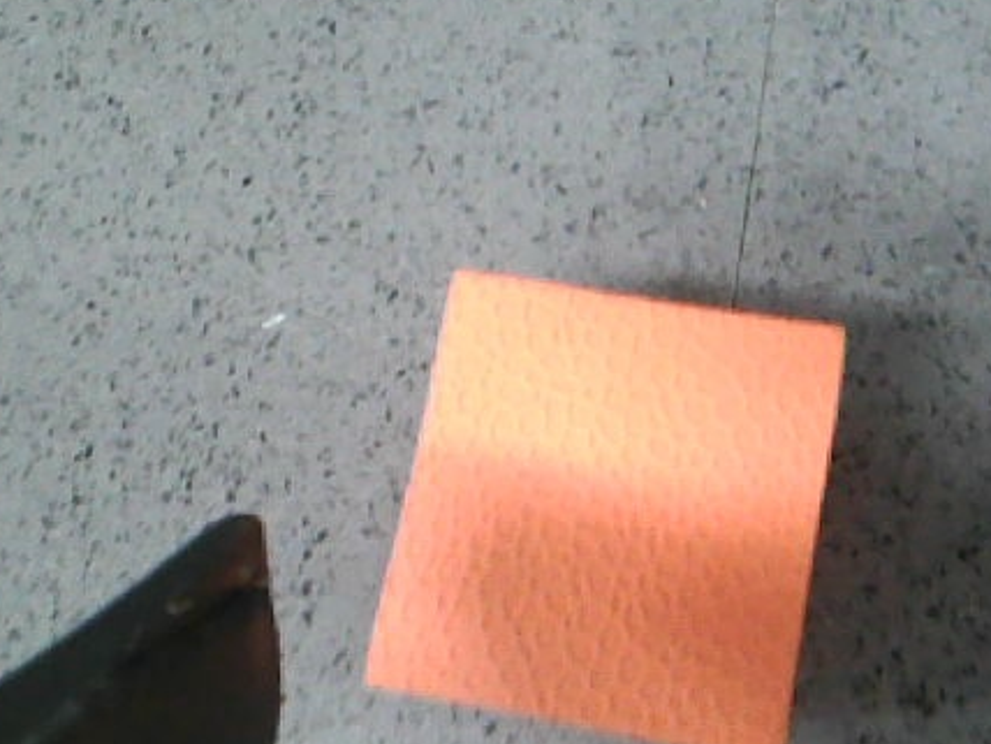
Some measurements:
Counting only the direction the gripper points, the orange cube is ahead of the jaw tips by 3.6 cm.
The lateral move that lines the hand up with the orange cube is 0.7 cm left.
